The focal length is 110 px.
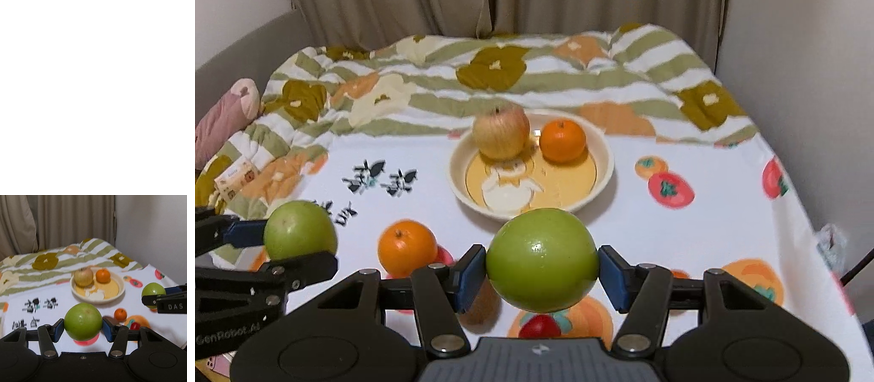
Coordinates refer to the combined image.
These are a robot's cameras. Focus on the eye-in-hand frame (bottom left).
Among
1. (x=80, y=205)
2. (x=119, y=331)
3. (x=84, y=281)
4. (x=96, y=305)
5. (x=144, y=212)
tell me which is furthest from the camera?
(x=80, y=205)

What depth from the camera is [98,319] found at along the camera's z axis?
0.428ft

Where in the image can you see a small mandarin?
[120, 314]

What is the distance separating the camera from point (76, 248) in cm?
120.6

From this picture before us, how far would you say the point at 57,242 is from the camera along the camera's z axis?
1.30 m

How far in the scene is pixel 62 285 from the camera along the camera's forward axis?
0.44m

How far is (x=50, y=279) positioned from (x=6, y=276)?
0.45 m

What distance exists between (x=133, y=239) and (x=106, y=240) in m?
0.48

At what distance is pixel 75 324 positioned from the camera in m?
0.12

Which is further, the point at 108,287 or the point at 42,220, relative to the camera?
the point at 42,220

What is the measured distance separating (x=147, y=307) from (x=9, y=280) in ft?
3.18

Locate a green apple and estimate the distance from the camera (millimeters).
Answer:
[83, 323], 122 millimeters

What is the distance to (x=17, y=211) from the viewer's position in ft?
2.51

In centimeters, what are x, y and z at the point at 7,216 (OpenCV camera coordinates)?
(-90.6, -82.6, 78.0)

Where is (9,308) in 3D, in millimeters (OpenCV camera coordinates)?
(-307, 70, 328)

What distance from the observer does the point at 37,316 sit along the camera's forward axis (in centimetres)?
31.6

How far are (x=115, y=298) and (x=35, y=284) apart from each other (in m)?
0.64

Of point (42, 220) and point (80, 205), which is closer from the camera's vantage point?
point (42, 220)

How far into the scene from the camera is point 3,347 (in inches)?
1.89
